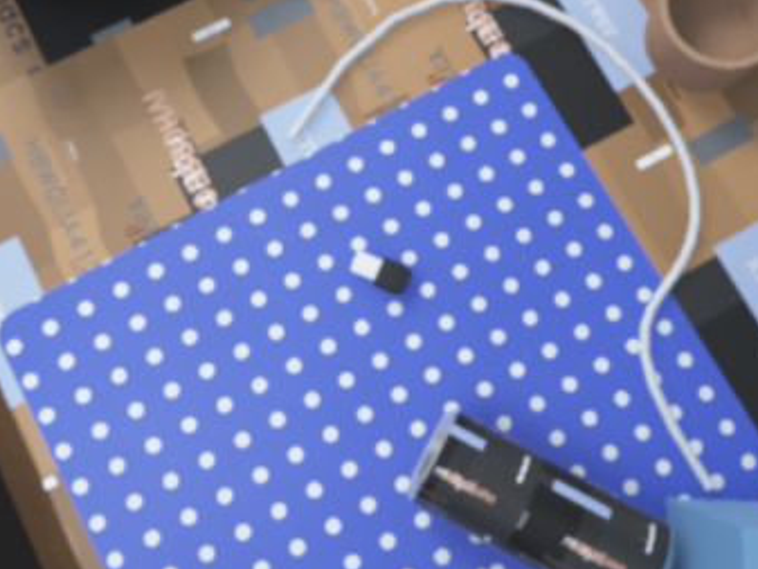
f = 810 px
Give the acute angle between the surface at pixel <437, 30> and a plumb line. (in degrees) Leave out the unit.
90
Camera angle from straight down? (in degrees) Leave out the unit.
9
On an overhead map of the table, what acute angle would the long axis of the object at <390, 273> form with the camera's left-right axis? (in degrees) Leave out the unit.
24
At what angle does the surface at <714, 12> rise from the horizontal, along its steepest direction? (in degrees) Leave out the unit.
0
